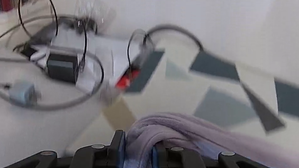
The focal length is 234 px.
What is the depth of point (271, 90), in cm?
40.9
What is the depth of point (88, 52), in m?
0.466
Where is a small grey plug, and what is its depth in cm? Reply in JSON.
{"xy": [23, 91], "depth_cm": 31.7}
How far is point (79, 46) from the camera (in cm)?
48.9
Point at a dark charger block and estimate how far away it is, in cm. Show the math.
Position in the image: (62, 67)
Edge pixels: (60, 81), (64, 54)
Span in pixels = √((64 − 60)² + (81 − 54)²) = 27 px
True span ≈ 5.0 cm
Depth = focal length × true span ÷ span in pixels = 234 × 5.0 ÷ 27 = 43.3 cm
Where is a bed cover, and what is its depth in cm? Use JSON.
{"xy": [223, 91], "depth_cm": 39.8}
